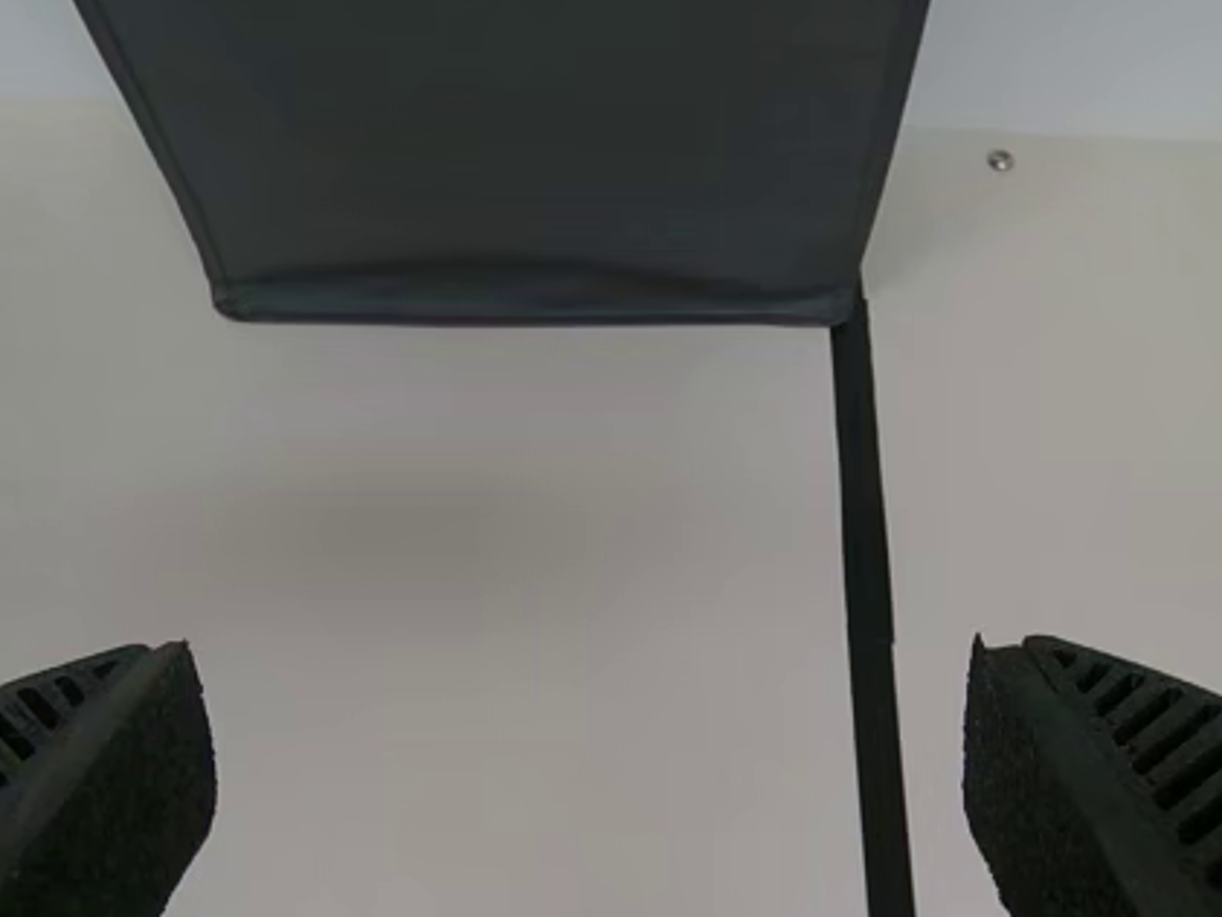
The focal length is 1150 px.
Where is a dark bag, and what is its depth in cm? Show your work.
Position in the image: (613, 114)
Edges: (134, 114), (898, 114)
Apparent size = 898 - 134 = 764 px
Actual size ~ 29.0 cm
Distance = focal length * actual size / apparent size = 1150 * 29.0 / 764 = 43.7 cm
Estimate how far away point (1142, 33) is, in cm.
54.7
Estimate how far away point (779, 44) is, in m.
0.396
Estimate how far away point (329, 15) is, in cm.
37.6
